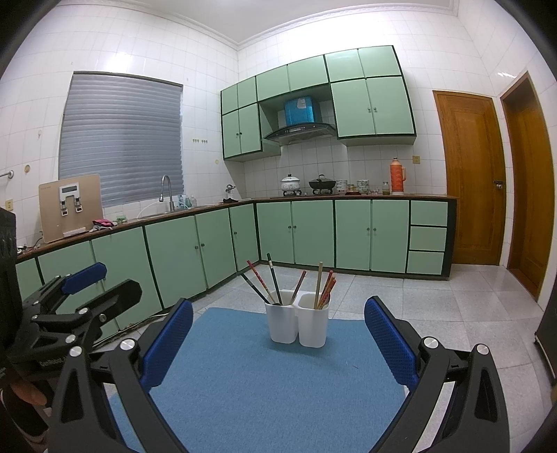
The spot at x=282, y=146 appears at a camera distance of 267 cm.
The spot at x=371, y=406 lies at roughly 27 cm from the camera.
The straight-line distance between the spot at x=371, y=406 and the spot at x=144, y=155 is 236 cm.
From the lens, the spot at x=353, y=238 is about 196 cm away.
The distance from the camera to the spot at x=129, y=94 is 139 cm.
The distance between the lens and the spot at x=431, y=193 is 189 cm.
